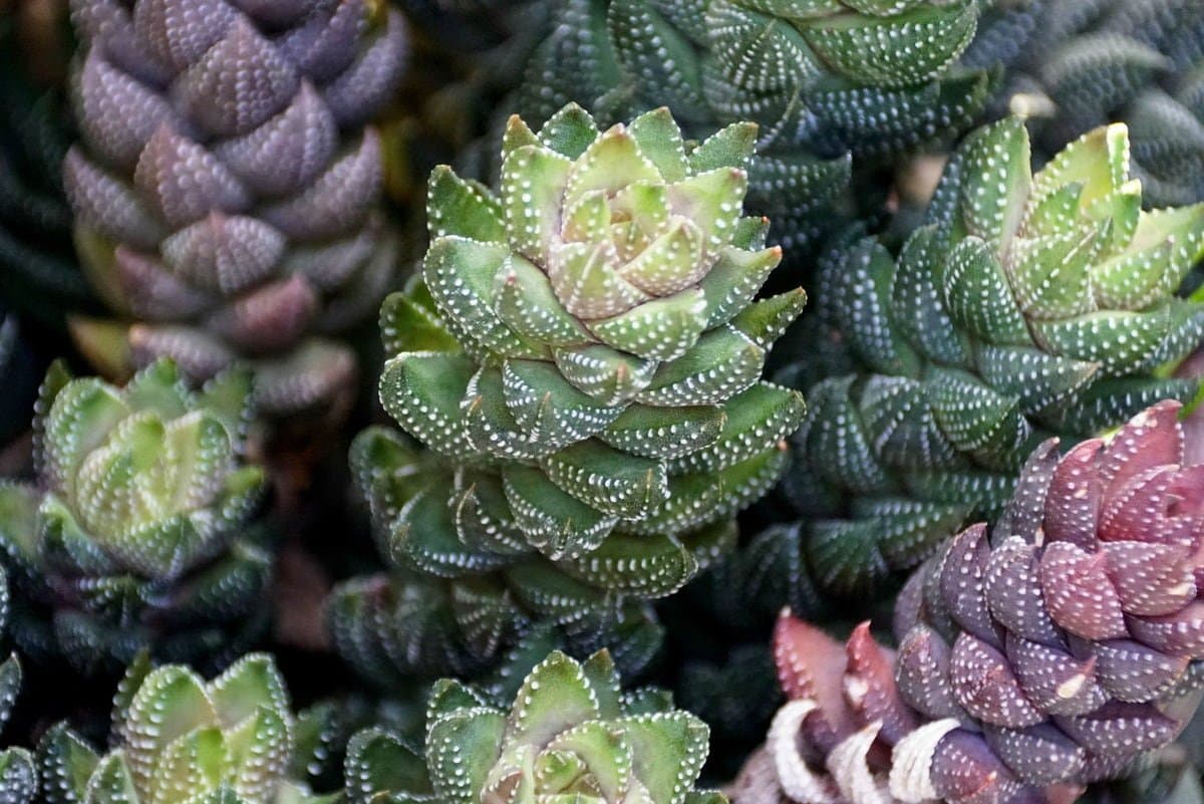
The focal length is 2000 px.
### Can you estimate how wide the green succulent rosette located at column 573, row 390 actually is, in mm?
Probably around 59mm.

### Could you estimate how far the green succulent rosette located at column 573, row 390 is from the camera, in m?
Roughly 0.268m.

